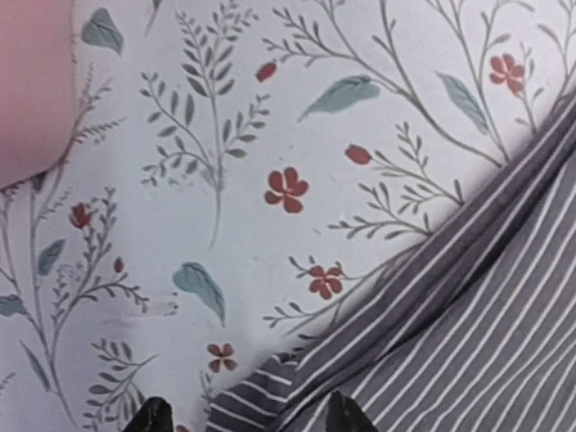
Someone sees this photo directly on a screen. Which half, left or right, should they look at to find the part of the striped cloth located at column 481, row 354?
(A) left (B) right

B

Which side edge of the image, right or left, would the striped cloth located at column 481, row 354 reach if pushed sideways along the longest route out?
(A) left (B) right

A

